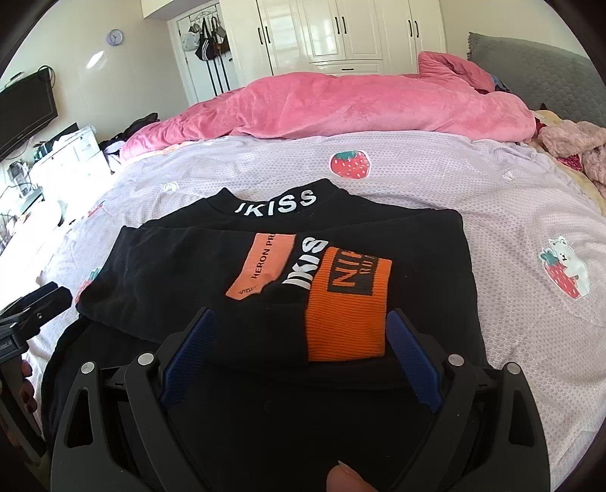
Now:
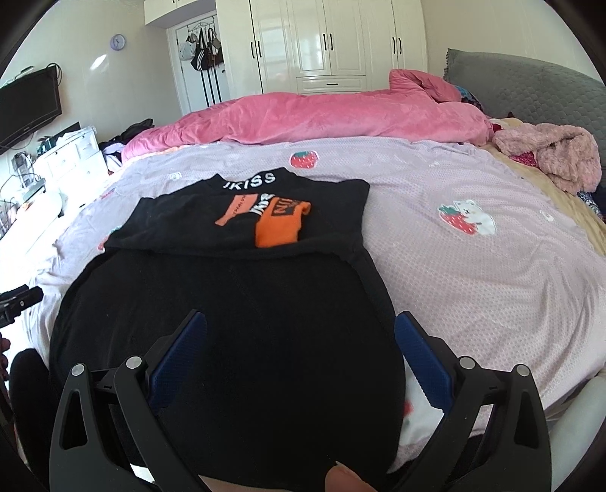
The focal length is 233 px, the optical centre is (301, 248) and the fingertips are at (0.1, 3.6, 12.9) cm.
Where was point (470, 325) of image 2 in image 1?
out of view
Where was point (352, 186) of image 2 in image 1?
[445, 224]
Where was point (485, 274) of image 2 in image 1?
[590, 366]
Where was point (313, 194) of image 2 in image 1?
[388, 238]
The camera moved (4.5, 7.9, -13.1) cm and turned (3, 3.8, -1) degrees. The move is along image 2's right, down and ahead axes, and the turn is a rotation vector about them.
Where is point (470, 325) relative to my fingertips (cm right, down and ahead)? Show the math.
In image 1: out of view, so can't triangulate
Estimated depth: about 14.6 cm
Right of the camera: about 14.0 cm
Down from the camera: about 6.3 cm
Offset = (right, down, depth) - fingertips = (14.0, 6.3, 14.6) - (0.1, 3.6, 12.9) = (13.9, 2.7, 1.7) cm
Between the fingers? no
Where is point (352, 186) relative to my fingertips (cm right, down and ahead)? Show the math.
In image 1: (445, 224)
Lens distortion: too large to triangulate
Estimated depth: about 31.9 cm
Right of the camera: about 7.3 cm
Down from the camera: about -8.9 cm
Offset = (right, down, depth) - fingertips = (7.3, -8.9, 31.9) - (0.1, 3.6, 12.9) = (7.2, -12.5, 19.0) cm
Between the fingers? no
